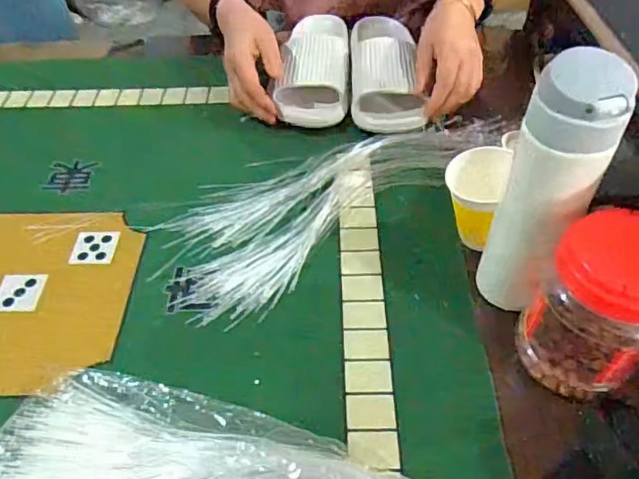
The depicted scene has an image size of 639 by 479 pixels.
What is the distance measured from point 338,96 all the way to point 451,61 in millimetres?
138

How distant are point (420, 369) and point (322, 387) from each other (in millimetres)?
84

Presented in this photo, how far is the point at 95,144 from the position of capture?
67.3cm

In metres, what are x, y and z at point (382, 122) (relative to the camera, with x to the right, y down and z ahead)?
(0.076, -0.141, 0.657)

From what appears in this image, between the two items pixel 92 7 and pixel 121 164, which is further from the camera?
pixel 92 7

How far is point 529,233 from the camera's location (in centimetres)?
42.7

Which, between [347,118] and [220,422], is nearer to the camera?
[220,422]

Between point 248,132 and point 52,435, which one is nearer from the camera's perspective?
point 52,435

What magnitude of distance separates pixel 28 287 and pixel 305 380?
0.291 metres

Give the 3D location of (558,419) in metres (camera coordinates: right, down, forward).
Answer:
(0.186, 0.140, 0.419)

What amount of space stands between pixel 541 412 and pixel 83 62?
31.82 inches

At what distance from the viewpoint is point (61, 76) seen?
2.740 ft

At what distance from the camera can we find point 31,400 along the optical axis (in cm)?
43.2

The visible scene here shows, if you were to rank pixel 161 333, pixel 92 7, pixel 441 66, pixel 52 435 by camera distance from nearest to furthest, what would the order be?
pixel 52 435, pixel 161 333, pixel 441 66, pixel 92 7

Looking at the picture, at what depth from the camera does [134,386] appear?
446 mm

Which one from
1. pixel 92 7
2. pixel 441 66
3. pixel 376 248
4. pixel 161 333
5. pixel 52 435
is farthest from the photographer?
pixel 92 7

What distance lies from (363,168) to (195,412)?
32.5 centimetres

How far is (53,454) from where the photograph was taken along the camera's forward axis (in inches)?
15.73

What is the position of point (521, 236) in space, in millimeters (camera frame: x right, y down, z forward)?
(162, -2, 435)

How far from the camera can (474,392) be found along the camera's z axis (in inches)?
17.44

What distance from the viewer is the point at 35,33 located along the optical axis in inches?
44.60

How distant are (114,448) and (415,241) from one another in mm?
329

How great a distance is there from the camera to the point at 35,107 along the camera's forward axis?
724 millimetres
